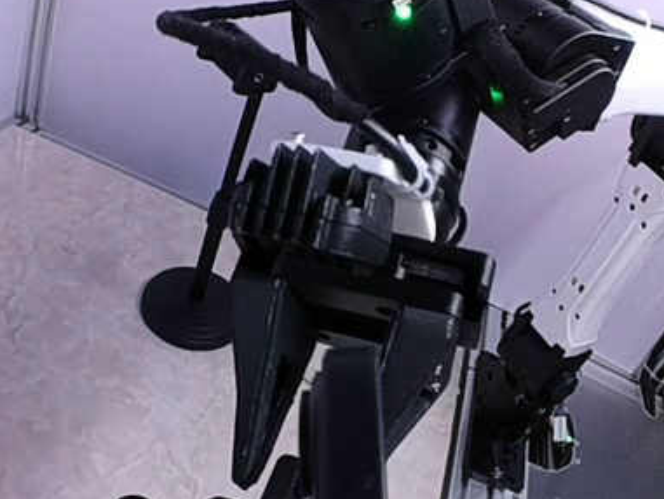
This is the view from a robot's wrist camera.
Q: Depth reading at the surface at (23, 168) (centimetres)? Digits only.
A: 73.5
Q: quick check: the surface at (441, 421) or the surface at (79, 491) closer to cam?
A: surface at (79, 491)
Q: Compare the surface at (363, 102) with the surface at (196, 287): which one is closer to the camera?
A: surface at (363, 102)
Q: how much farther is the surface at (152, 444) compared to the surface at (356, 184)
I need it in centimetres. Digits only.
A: 34.3
